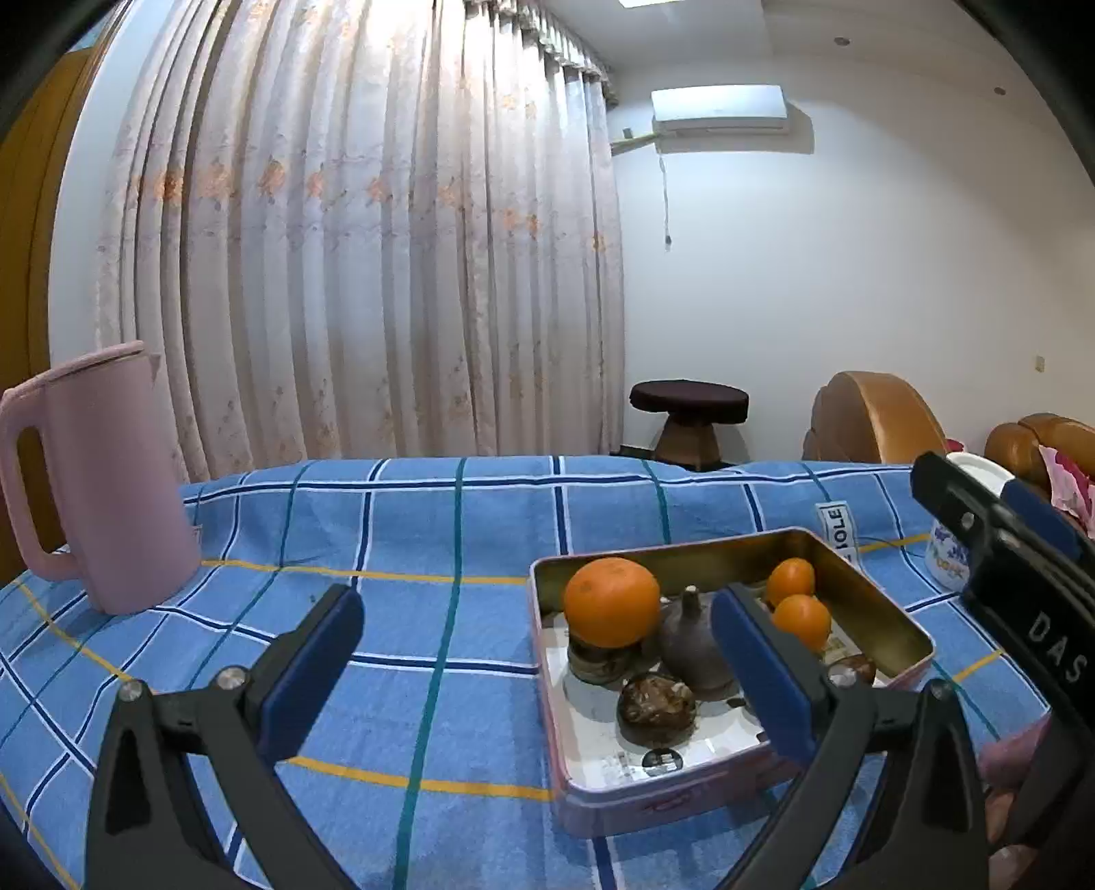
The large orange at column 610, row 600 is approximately 4.8 centimeters in width.
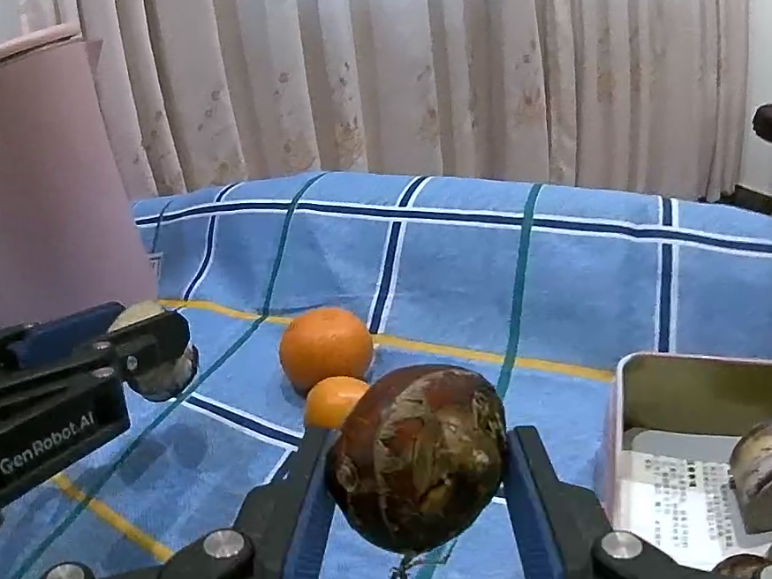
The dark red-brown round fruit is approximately 3.3 centimeters in width.
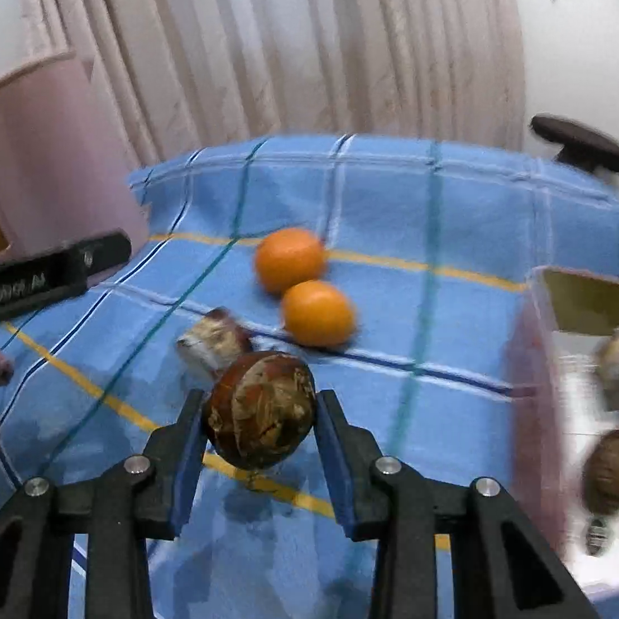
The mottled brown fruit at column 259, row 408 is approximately 3.3 centimeters in width.
